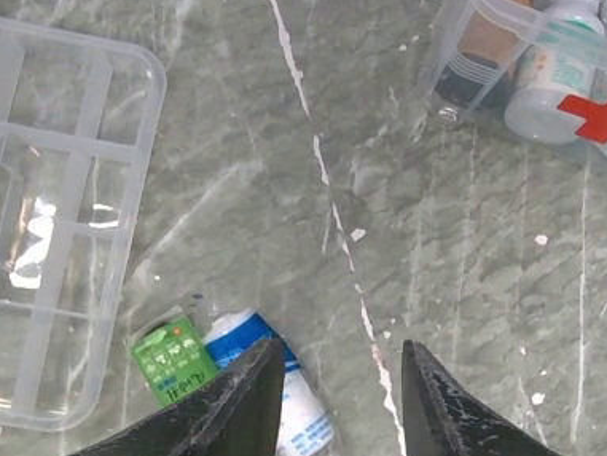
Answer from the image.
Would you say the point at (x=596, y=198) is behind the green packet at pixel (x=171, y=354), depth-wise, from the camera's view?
Yes.

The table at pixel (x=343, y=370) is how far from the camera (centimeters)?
Approximately 34.4 cm.

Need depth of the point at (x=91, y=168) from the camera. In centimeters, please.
Approximately 36.3 cm.

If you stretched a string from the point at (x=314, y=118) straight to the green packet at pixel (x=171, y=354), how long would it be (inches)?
Approximately 6.2 in.

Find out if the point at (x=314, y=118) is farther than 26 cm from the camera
Yes.

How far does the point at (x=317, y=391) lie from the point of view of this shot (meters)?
Approximately 0.340 m.

